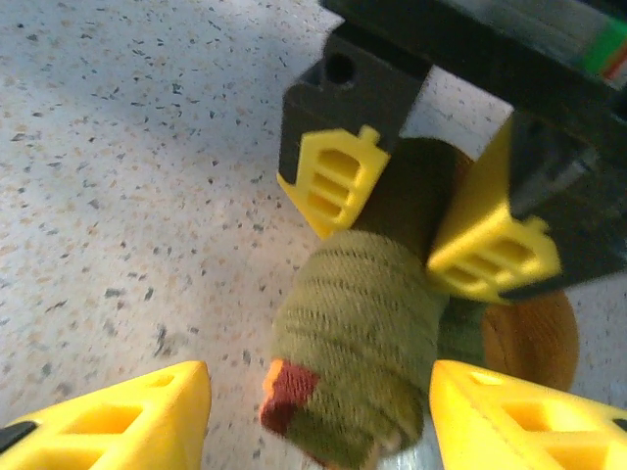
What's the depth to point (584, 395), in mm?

Point (584, 395) sits about 170 mm away.

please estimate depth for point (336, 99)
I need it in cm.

Approximately 7.4 cm.

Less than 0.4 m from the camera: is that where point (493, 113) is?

Yes.

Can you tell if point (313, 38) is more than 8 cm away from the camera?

Yes.

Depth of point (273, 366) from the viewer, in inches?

4.1 in.

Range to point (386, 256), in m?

The depth is 0.108 m.

